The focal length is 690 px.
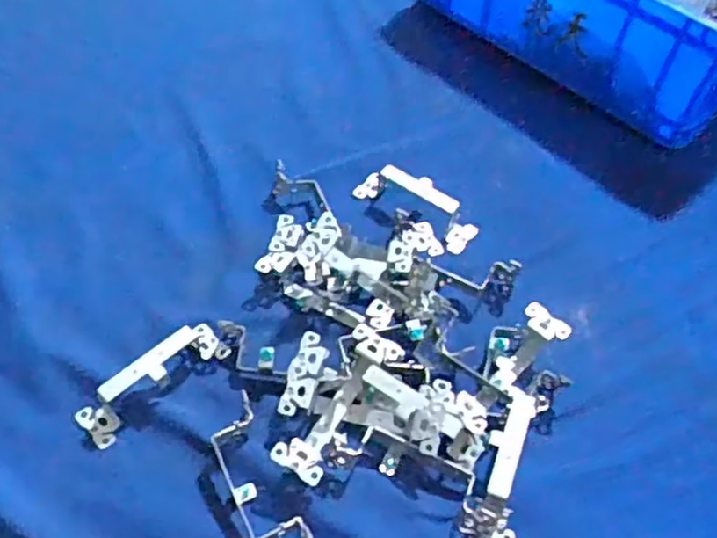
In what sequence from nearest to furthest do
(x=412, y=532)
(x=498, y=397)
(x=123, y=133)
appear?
(x=412, y=532) → (x=498, y=397) → (x=123, y=133)

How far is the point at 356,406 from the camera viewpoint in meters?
0.46

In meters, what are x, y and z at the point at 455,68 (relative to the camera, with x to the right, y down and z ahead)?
(0.099, -0.205, 0.709)

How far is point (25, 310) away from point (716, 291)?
1.655 ft

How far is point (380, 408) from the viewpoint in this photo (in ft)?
1.51

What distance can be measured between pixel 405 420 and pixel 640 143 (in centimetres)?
37.5

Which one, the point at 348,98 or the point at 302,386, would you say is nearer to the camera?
the point at 302,386

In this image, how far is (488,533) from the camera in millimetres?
417

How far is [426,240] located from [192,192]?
20.3 cm

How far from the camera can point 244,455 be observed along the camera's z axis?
44.3cm

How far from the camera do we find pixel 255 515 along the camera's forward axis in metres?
0.42

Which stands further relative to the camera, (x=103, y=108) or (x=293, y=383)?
(x=103, y=108)

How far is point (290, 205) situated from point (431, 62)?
0.810ft

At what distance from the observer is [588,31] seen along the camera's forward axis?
24.82 inches

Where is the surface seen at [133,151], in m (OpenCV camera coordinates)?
(-0.199, -0.104, 0.616)

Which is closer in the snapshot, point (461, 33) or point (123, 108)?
point (123, 108)

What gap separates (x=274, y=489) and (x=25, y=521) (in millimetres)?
144

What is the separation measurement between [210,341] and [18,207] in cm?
21.8

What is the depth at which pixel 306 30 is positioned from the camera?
0.72m

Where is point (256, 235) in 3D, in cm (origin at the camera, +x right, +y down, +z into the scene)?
(-8.2, -2.7, 55.4)

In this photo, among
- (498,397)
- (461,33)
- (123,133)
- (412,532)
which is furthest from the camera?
(461,33)

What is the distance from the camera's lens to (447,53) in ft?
2.35

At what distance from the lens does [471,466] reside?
17.34 inches
